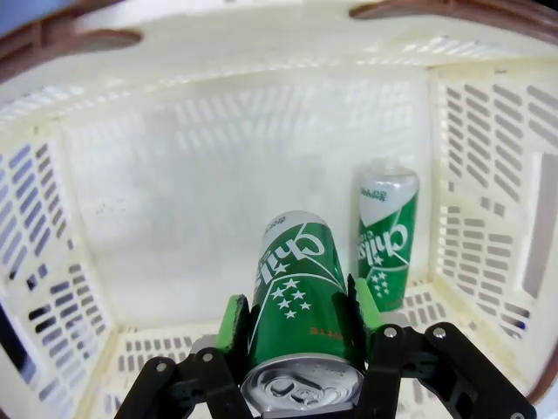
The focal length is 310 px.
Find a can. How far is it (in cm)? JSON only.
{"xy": [390, 188], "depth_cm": 25.0}
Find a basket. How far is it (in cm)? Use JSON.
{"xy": [153, 153], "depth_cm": 25.8}
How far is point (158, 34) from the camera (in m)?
0.077
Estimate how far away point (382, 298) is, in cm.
28.8
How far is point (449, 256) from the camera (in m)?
0.299
